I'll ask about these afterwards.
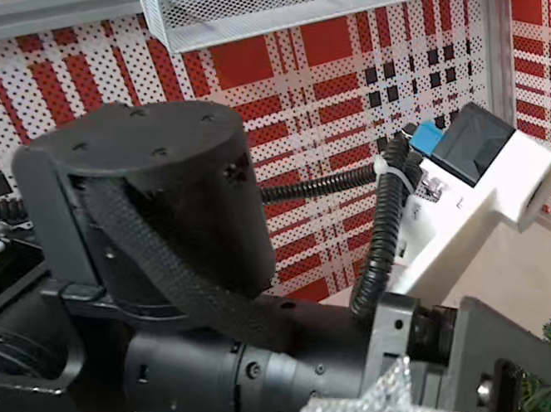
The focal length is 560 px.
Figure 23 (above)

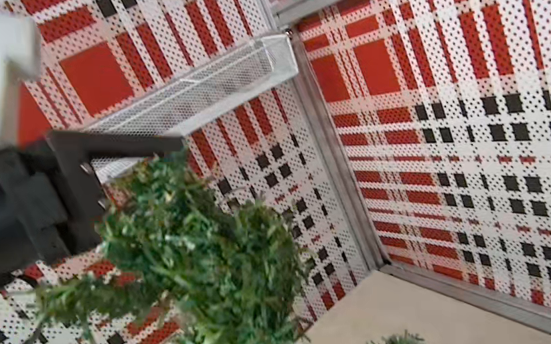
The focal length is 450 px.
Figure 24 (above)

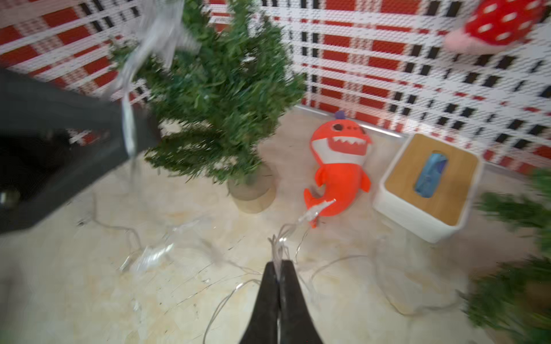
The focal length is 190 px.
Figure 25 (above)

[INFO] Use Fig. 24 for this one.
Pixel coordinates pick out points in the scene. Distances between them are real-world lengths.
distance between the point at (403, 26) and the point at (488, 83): 12.7 cm
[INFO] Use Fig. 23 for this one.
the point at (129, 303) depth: 23.0 cm
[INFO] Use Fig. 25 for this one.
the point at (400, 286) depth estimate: 30.2 cm
